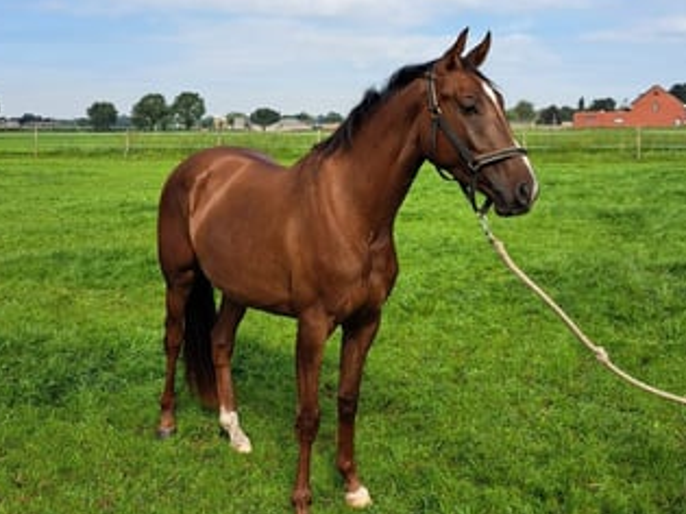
Operator: I'd like the distance from the camera to the horse at x=323, y=242. In metres, please. Number only.
Robot: 3.59
